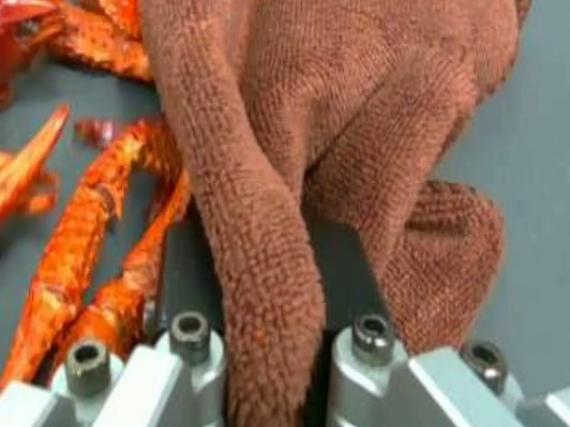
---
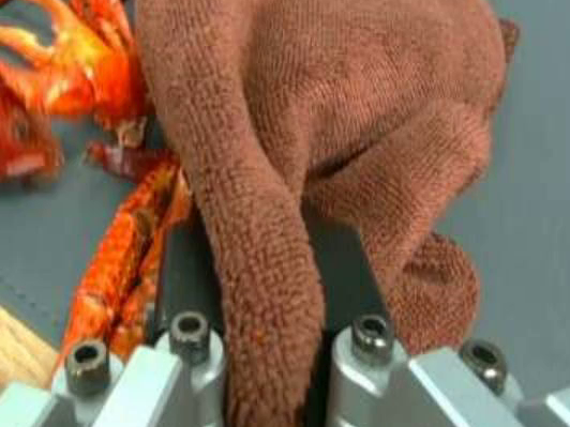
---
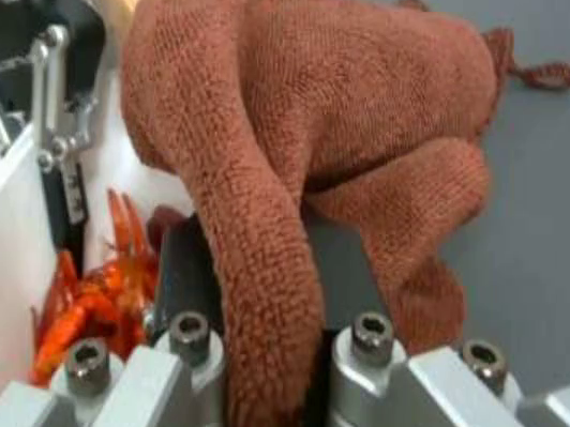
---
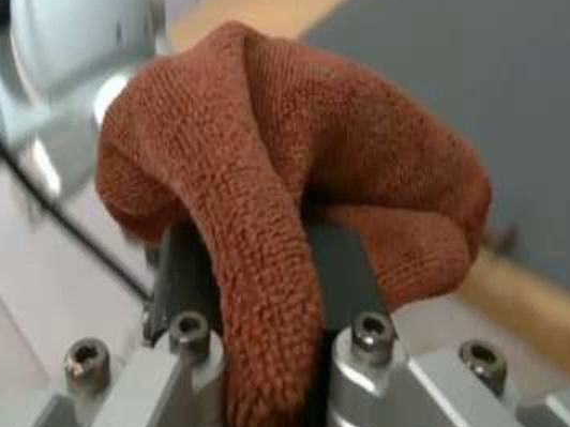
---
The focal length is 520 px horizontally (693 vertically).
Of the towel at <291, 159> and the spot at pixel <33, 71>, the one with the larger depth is the spot at pixel <33, 71>.
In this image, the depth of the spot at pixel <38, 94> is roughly 32.3 centimetres.
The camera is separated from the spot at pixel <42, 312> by 98.9 centimetres.
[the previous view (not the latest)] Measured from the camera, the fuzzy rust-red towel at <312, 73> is 13.6 centimetres away.
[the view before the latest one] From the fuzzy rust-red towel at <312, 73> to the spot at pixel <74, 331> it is 19.2 centimetres.
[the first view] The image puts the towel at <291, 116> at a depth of 13.0 centimetres.
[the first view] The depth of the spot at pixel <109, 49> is 15.8 centimetres.
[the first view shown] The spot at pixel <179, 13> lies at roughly 12.5 centimetres from the camera.
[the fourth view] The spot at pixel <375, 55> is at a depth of 44.1 centimetres.
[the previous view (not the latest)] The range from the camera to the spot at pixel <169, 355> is 8.1 centimetres.
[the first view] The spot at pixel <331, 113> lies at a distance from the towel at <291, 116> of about 1.3 centimetres.
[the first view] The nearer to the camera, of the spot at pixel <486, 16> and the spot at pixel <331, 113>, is the spot at pixel <331, 113>.
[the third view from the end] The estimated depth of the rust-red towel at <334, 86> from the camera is 13.8 centimetres.
